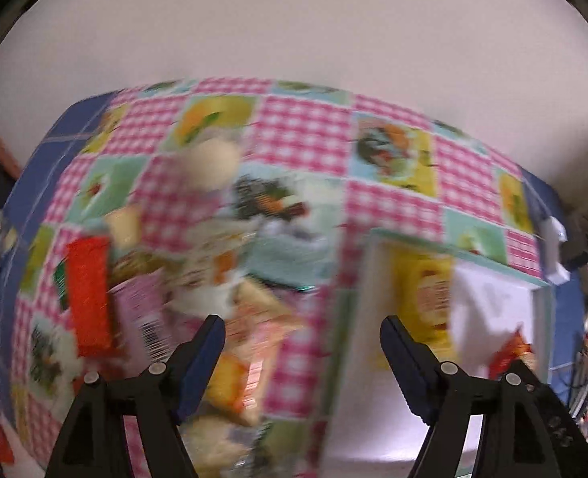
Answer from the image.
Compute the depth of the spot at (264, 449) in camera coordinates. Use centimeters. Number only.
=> 15.3
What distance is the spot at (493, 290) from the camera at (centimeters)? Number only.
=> 21.6
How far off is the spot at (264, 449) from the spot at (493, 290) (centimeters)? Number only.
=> 29.8
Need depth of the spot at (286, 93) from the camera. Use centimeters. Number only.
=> 31.2
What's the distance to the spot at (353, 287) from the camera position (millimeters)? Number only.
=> 218
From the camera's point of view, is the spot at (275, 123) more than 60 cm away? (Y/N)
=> N
